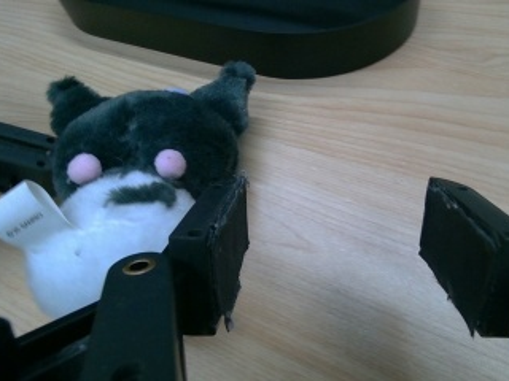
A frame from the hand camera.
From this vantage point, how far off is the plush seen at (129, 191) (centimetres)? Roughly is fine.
about 10 cm
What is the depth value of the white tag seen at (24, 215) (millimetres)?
about 87 mm
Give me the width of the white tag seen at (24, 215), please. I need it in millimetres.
about 16 mm
